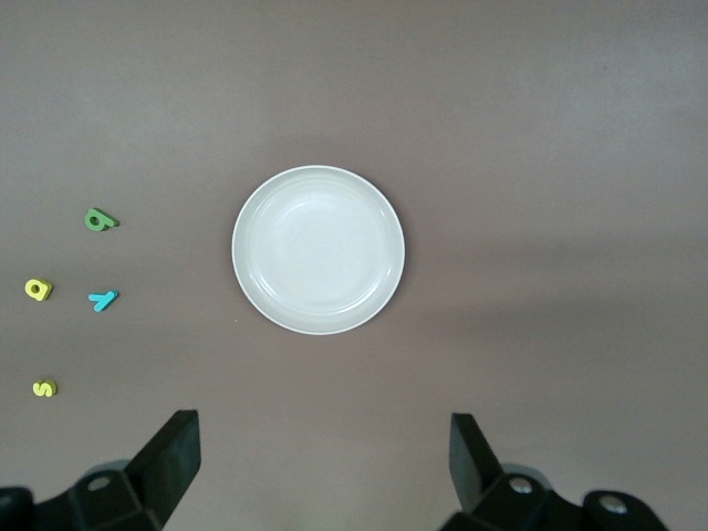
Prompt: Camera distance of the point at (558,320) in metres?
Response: Maybe 0.530 m.

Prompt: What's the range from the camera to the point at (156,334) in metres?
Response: 0.546 m, roughly.

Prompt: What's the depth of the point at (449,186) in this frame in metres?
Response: It's 0.497 m away.

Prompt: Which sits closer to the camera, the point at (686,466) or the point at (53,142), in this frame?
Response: The closer one is the point at (53,142).

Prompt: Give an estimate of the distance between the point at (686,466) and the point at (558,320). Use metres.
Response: That's roughly 0.283 m.

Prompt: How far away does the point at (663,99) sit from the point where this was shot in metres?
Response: Maybe 0.472 m.

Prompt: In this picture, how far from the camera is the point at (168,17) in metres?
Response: 0.460 m.

